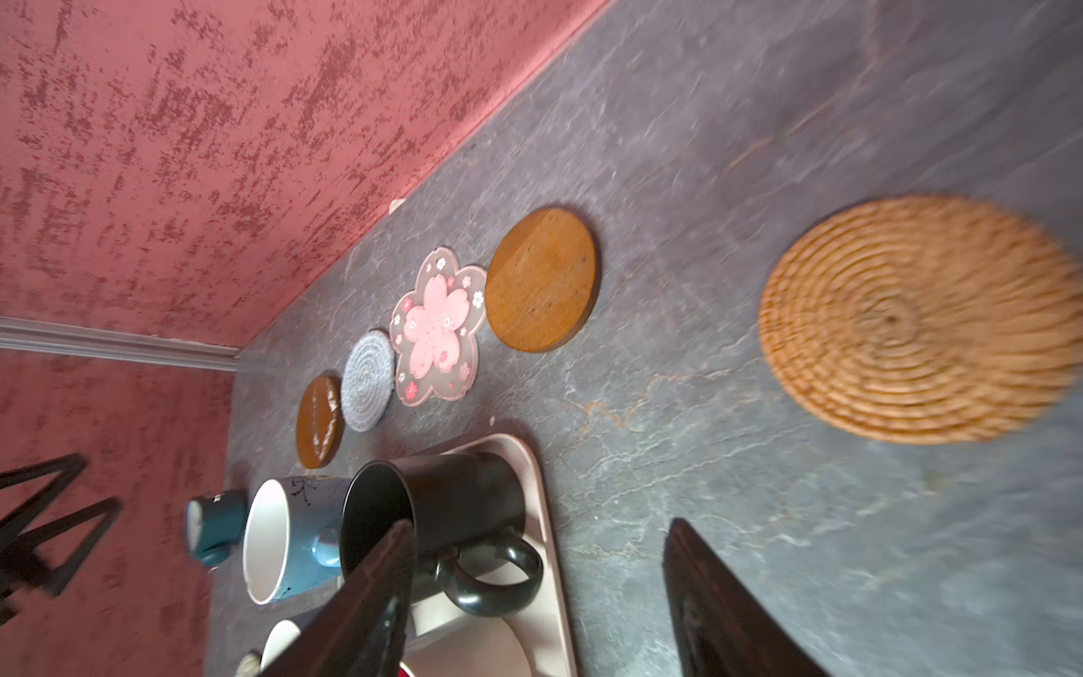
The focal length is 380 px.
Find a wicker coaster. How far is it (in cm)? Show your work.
Location: (920, 321)
Endpoints: (920, 194), (920, 444)
Span in the image = 444 − 194 = 250 px
True span ≈ 10.6 cm
Distance from the camera = focal length × true span ÷ span in the image = 380 × 10.6 ÷ 250 = 16.1 cm
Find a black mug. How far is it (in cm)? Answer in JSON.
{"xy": [444, 503], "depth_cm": 22.6}
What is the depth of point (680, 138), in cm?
26.0
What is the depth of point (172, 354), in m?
0.72
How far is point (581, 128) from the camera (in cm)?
31.6
